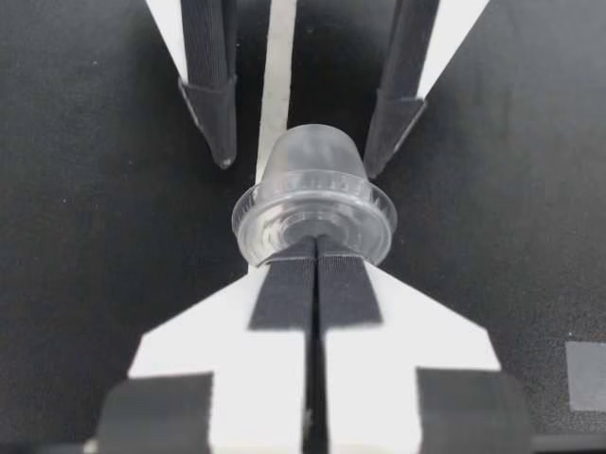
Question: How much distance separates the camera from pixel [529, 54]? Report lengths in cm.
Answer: Roughly 22.2 cm.

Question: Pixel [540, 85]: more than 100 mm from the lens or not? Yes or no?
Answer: Yes.

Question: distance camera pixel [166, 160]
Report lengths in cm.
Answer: Roughly 19.6 cm.

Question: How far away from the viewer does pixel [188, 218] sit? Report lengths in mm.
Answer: Roughly 191 mm.

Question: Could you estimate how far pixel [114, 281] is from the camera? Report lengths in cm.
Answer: The depth is 18.2 cm.

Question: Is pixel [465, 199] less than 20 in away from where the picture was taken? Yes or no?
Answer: Yes.

